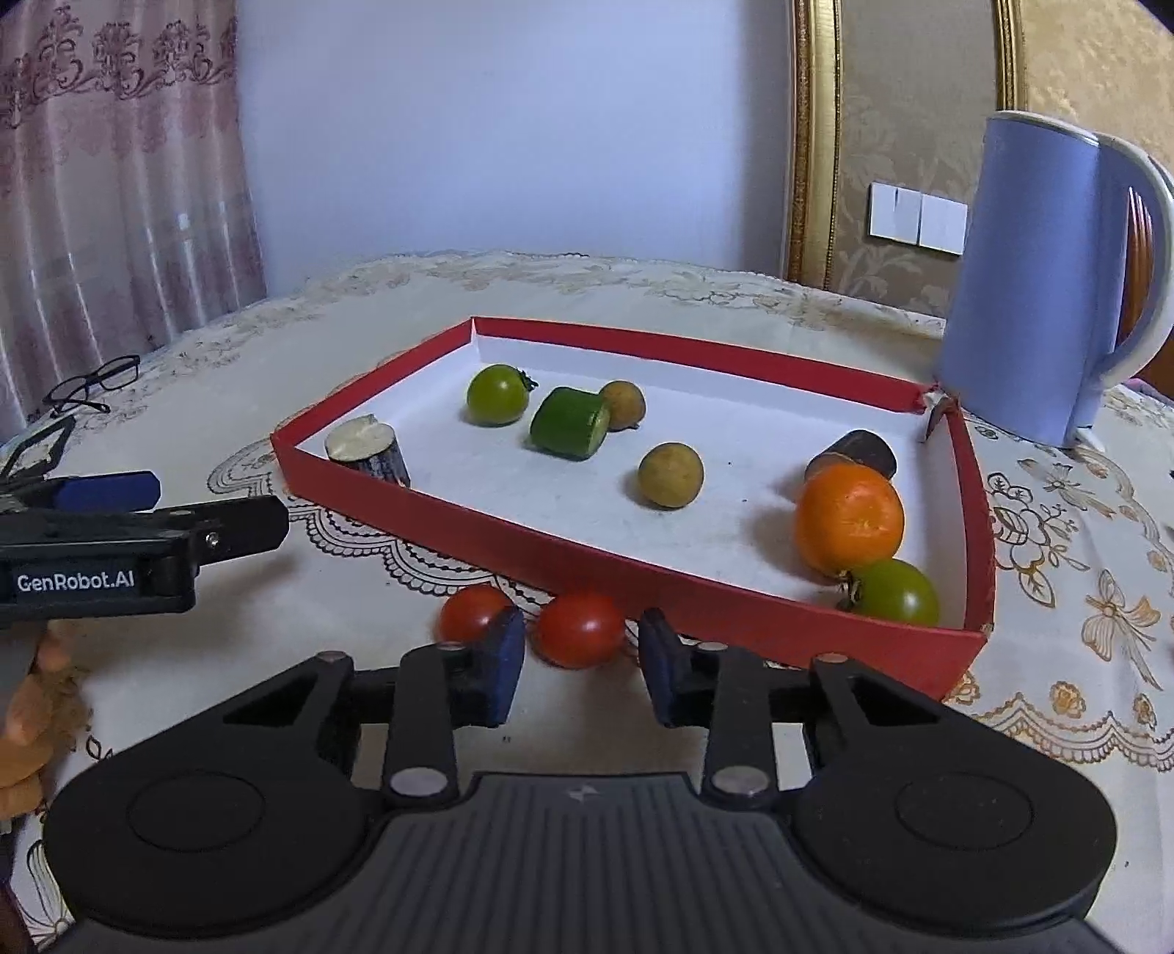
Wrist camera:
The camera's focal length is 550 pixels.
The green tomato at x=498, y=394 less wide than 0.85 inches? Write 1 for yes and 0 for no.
0

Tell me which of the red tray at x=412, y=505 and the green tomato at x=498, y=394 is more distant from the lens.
The green tomato.

